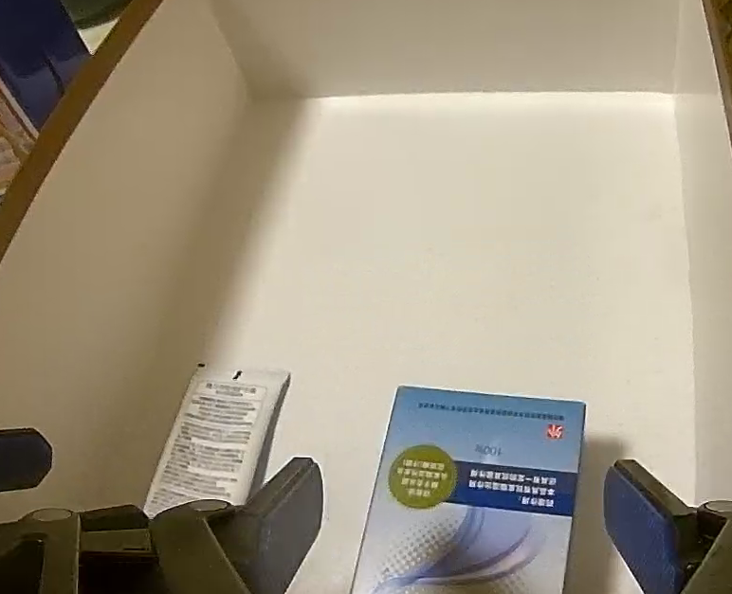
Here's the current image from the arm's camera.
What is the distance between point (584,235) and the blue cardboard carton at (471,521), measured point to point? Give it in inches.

5.9

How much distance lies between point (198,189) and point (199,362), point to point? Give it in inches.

3.7

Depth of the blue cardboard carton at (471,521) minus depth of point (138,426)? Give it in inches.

-3.3

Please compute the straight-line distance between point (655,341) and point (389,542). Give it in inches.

5.3

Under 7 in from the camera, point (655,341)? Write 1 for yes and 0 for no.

0

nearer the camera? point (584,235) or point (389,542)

point (389,542)

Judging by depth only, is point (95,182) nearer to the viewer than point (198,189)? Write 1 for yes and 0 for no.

1

